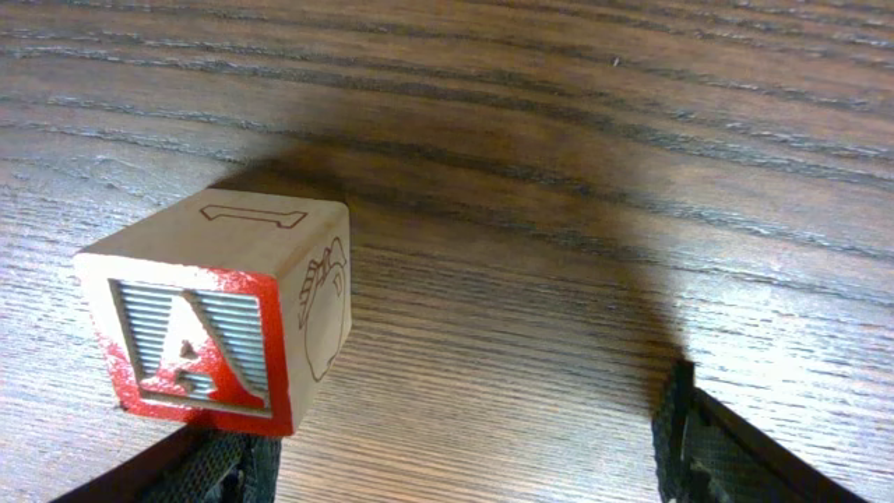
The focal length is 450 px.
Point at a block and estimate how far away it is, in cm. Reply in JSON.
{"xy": [215, 284], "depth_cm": 6.1}
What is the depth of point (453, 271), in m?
0.09
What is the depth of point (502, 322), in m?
0.09
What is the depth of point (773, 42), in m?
0.07
